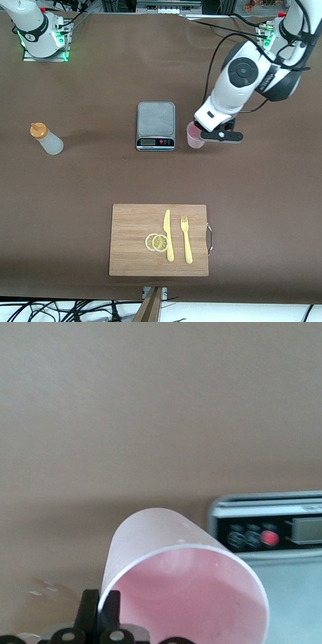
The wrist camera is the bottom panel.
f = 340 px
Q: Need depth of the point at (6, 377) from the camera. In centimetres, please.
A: 25.7 centimetres
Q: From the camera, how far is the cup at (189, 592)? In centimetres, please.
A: 21.7 centimetres
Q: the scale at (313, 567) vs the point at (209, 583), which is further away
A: the scale at (313, 567)
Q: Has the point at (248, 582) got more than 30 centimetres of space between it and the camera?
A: no
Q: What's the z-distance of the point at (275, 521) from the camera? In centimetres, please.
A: 29.9 centimetres
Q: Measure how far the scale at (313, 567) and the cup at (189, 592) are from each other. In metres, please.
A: 0.138 metres
